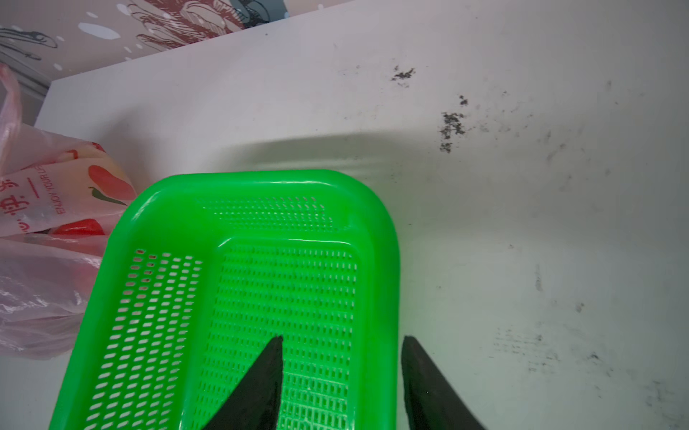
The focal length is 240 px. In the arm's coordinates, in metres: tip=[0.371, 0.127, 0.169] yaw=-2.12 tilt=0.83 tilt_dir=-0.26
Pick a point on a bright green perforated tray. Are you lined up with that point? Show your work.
Bright green perforated tray: at (383, 242)
Where the gripper would land, going straight down: (372, 331)
Gap right in the picture ≈ 0.010 m
Gap up in the picture ≈ 0.052 m
Picture right, in the arm's axes = (cos(yaw), sin(yaw)) = (cos(-2.12), sin(-2.12)) = (-0.522, -0.853)
Picture up, in the arm's axes = (-sin(yaw), cos(yaw)) = (0.853, -0.522)
Move = gap right × picture right + gap up × picture up = 0.010 × (-0.522, -0.853) + 0.052 × (0.853, -0.522) = (0.039, -0.036) m
Target = tip + move = (0.371, 0.127) + (0.039, -0.036) = (0.410, 0.091) m
Distance to move = √(0.039² + (-0.036)²) = 0.053 m
Lined up (within 0.02 m)? 0.053 ≥ 0.02, so no
